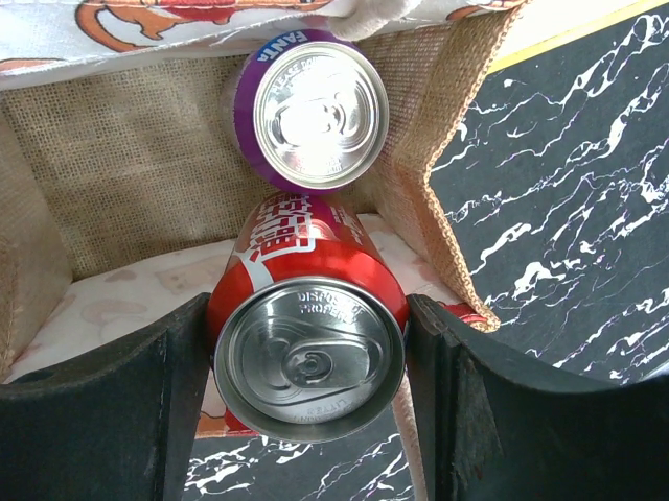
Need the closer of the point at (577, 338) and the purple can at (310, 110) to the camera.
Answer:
purple can at (310, 110)
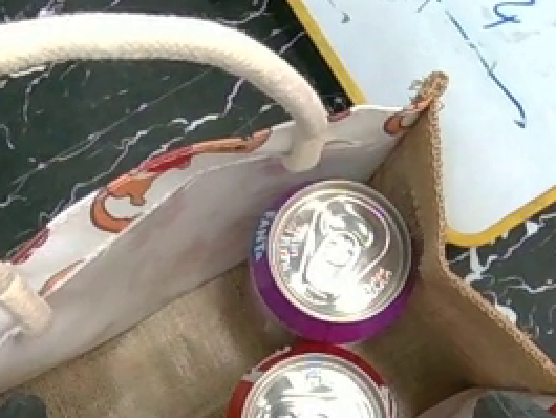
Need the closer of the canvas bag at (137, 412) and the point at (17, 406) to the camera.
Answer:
point at (17, 406)
